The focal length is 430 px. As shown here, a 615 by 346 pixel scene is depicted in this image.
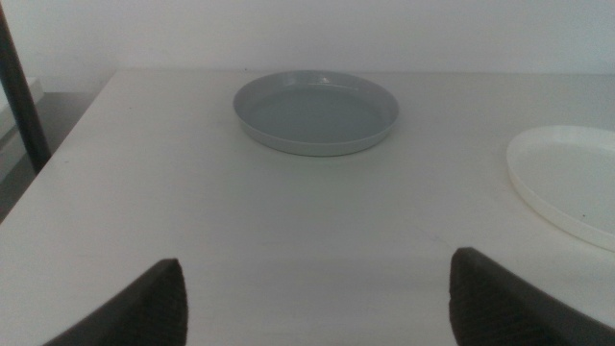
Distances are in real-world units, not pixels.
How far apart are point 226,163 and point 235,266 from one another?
13.7cm

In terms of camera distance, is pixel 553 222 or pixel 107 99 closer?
pixel 553 222

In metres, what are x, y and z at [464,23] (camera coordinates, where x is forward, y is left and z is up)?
(0.607, -0.218, 0.208)

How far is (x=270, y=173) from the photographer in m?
0.416

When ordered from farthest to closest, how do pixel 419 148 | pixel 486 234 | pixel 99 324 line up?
pixel 419 148 → pixel 486 234 → pixel 99 324

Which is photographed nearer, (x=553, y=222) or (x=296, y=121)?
(x=553, y=222)

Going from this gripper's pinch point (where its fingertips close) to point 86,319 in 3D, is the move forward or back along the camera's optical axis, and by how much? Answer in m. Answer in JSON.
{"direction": "back", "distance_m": 0.032}

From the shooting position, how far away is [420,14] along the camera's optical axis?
598 mm

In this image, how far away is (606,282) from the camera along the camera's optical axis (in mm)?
317

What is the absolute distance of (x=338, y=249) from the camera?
335 mm

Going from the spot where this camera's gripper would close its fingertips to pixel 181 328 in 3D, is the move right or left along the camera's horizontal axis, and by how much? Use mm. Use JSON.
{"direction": "left", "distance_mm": 37}

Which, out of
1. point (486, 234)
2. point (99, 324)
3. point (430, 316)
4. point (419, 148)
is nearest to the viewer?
point (99, 324)

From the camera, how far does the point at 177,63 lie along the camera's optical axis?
0.618 meters

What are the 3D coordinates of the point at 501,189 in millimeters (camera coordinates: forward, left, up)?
(409, -181, -15)

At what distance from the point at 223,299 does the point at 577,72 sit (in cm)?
63.9

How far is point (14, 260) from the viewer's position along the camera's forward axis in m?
0.313

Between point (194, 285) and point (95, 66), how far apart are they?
1.457 feet

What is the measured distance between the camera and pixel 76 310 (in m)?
0.280

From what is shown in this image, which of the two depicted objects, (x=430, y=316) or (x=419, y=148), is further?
(x=419, y=148)

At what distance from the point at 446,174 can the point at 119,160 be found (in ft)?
1.044

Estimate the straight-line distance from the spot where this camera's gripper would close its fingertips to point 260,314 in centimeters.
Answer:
17.8

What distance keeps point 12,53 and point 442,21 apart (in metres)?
0.507

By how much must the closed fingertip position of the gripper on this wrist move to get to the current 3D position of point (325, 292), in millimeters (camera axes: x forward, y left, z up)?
(180, -8, -51)

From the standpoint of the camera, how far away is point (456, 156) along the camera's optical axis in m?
0.454

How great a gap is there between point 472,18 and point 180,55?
1.340 ft

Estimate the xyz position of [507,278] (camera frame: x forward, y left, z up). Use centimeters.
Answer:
(9.7, -4.4, -2.3)

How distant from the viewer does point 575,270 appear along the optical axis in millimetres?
326
